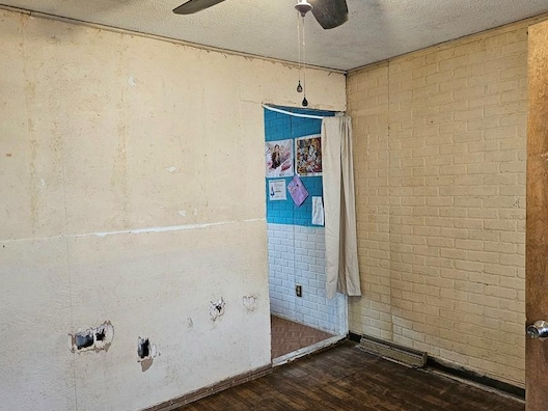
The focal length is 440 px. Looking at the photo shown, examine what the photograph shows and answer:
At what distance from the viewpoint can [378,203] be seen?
12.5 feet

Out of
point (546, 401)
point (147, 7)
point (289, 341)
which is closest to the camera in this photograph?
point (546, 401)

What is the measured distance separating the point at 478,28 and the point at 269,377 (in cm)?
291

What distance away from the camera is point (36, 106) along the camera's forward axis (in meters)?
2.52

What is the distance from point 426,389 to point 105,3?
3.18m

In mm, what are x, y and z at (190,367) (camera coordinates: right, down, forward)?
(-584, 1139, 3093)

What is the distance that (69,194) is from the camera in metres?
2.63

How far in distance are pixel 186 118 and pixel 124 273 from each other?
1.11 meters

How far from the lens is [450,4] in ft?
8.21

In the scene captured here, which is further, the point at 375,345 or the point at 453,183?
the point at 375,345

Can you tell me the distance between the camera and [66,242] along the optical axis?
261 centimetres

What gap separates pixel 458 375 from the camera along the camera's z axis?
327 cm

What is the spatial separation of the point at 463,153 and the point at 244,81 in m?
1.69

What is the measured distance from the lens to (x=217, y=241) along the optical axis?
3.22m

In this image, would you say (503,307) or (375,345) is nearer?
(503,307)

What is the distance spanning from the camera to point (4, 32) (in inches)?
96.0

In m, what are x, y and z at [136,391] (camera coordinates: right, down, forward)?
(-0.89, 1.21, 2.86)

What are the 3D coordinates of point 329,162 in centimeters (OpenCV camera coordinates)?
(49, -37, 386)

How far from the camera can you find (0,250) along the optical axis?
2.41 meters

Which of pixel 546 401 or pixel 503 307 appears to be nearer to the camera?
pixel 546 401

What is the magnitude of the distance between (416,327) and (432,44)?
221 cm

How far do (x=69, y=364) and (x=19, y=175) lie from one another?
44.4 inches

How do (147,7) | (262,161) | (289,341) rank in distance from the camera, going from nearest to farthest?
1. (147,7)
2. (262,161)
3. (289,341)
